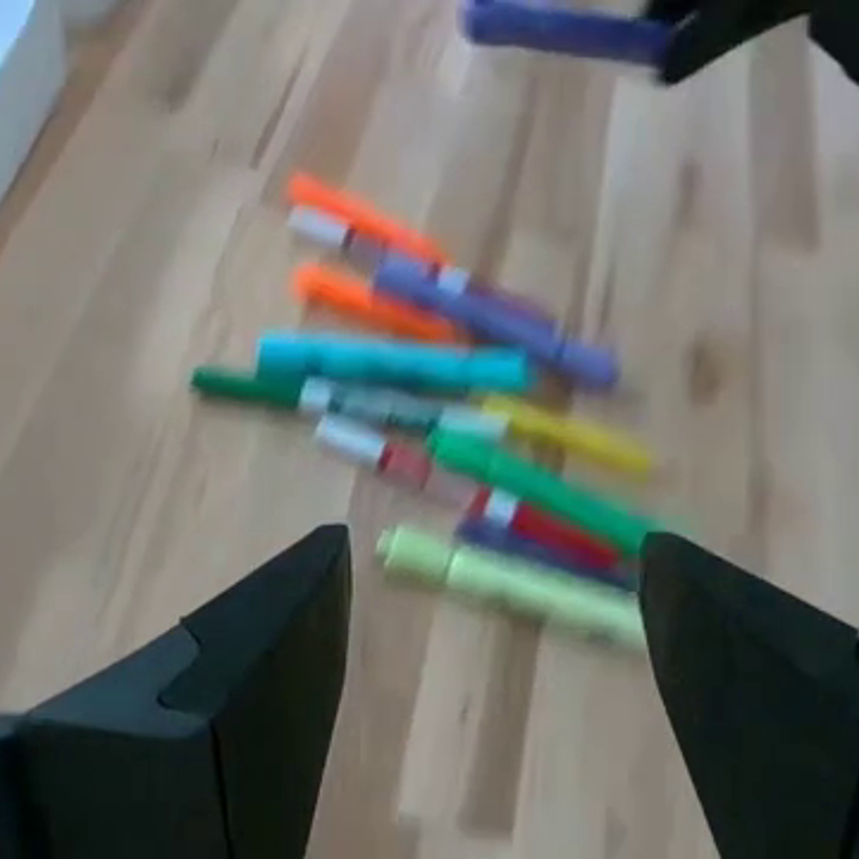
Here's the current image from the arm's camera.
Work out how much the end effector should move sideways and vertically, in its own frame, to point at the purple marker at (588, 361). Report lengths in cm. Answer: 5.8 cm to the right, then 3.5 cm down
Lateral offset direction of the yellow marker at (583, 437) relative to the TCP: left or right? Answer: right
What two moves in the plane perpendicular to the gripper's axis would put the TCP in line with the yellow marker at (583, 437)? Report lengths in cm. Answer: 5.3 cm to the right, then 6.4 cm down
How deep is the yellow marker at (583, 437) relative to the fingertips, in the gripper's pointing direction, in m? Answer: ~0.231 m
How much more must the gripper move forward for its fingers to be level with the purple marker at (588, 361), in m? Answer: ~0.257 m
